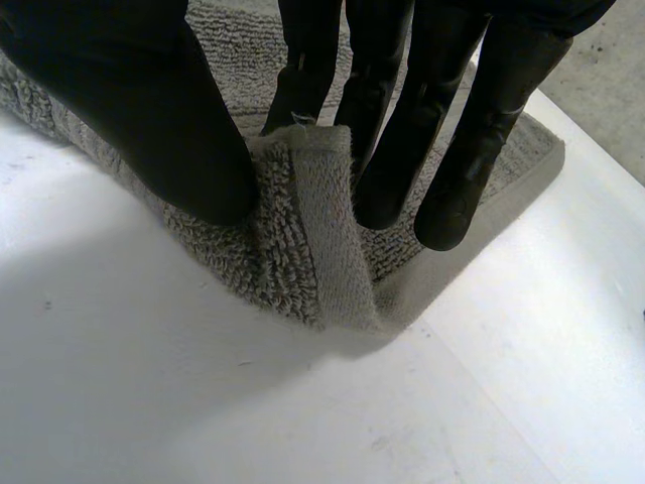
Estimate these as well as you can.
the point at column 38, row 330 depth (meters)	0.09
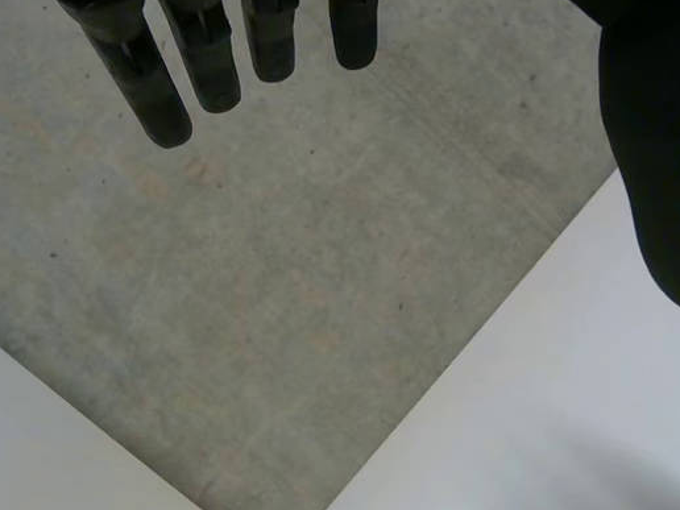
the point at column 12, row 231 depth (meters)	0.65
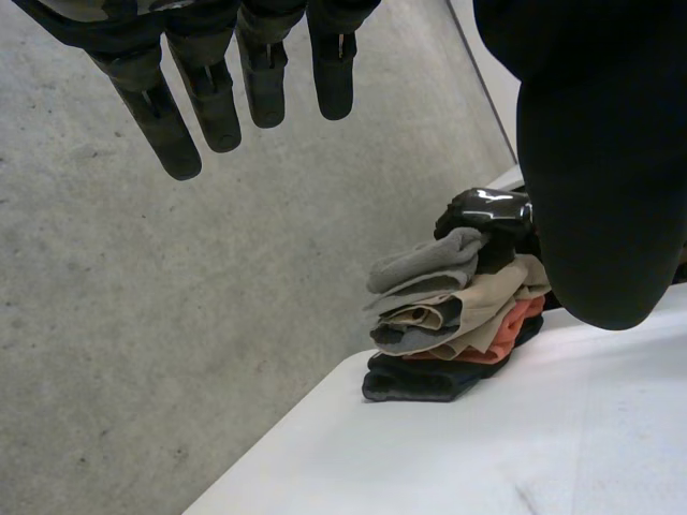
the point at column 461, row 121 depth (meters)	2.09
